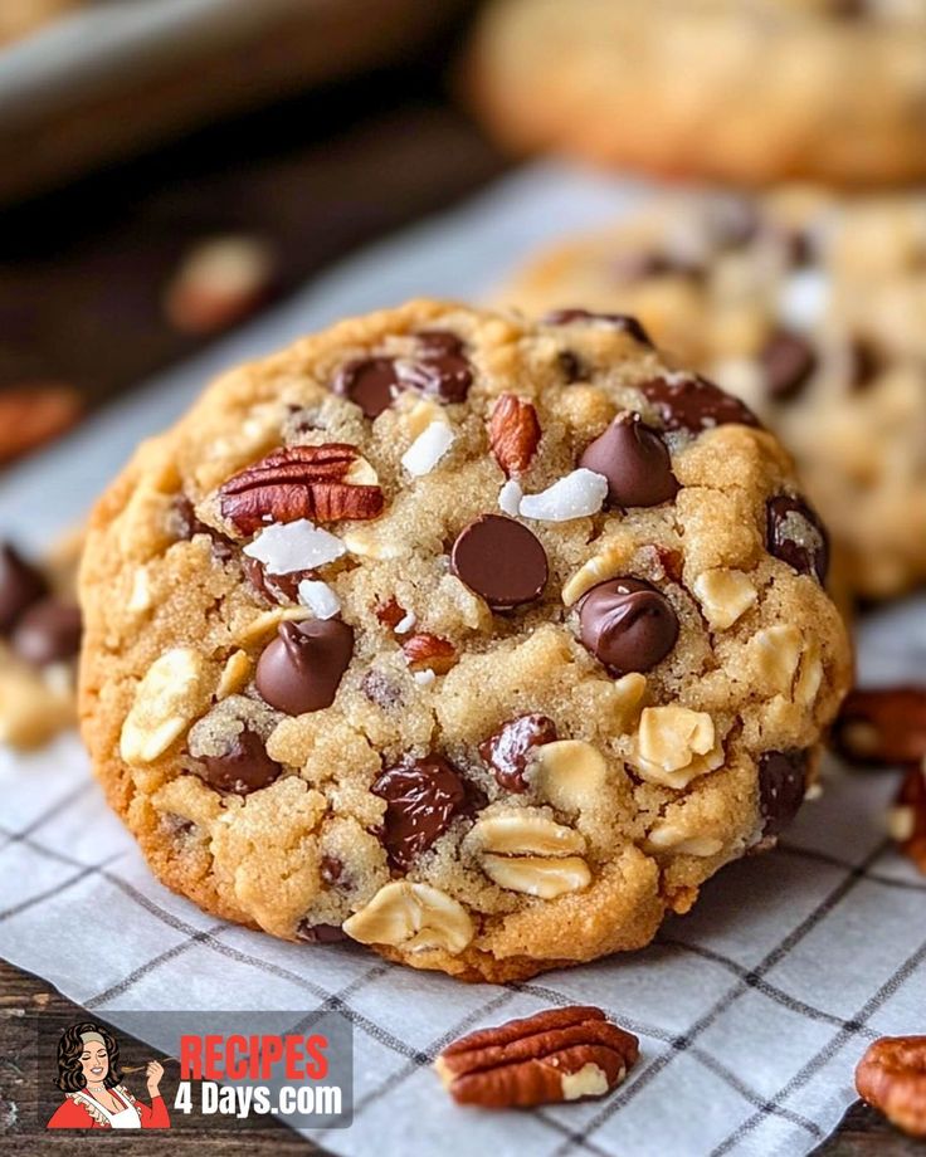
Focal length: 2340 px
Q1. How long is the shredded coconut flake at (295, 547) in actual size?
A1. 1.0 centimetres

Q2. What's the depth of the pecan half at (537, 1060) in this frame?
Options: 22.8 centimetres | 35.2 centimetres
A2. 22.8 centimetres

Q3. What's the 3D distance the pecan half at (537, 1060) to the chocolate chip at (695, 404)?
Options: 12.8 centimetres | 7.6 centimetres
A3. 7.6 centimetres

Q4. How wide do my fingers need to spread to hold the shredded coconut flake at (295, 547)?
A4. 0.5 centimetres

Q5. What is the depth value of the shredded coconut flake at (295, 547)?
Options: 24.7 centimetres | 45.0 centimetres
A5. 24.7 centimetres

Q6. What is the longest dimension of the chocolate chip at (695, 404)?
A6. 1.3 centimetres

